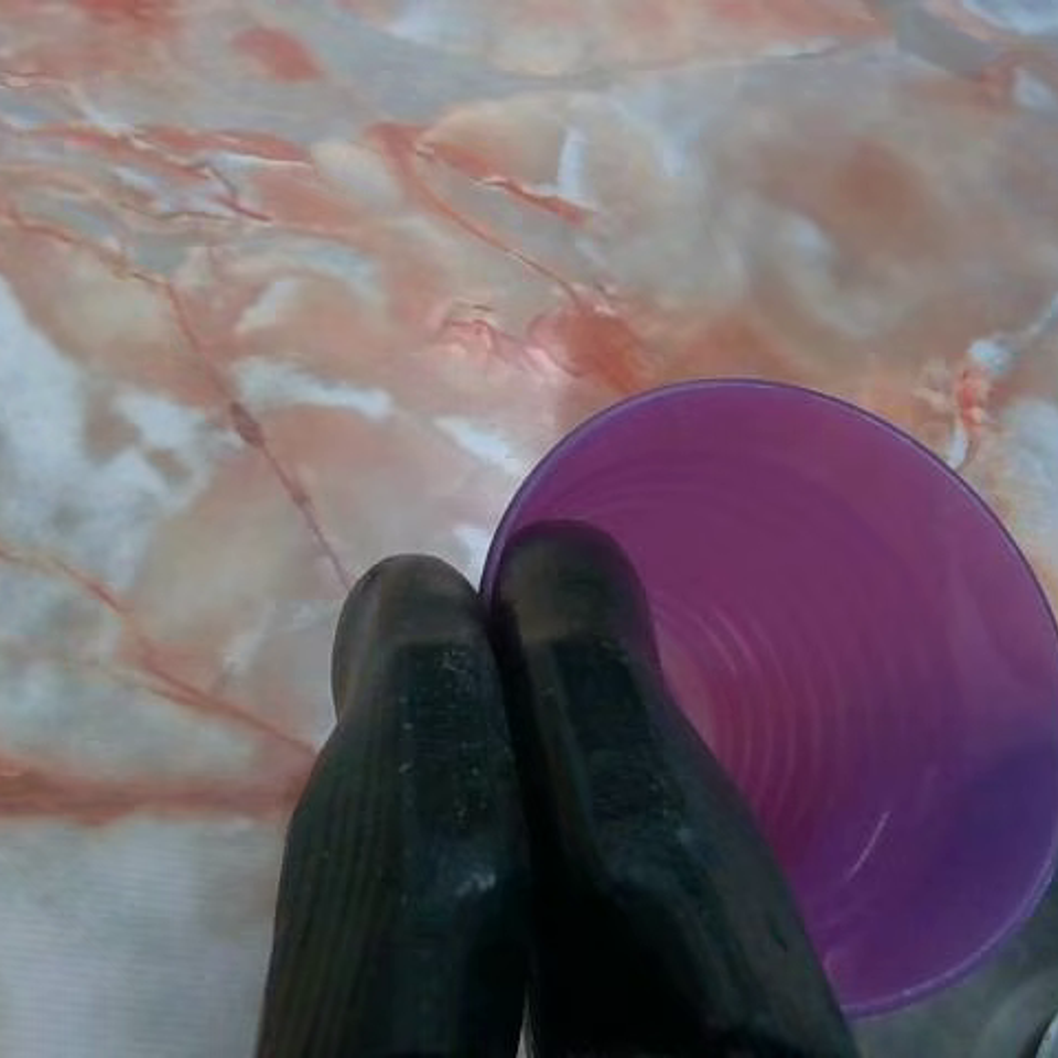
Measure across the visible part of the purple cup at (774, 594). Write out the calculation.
Real size ≈ 7.4 cm
Edges: (613, 408), (1038, 898)
Size in pixels = sqrt((1038 - 613)^2 + (898 - 408)^2) = 649 px
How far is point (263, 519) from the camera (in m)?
0.20
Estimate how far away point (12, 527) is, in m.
0.19
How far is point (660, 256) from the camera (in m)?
0.26
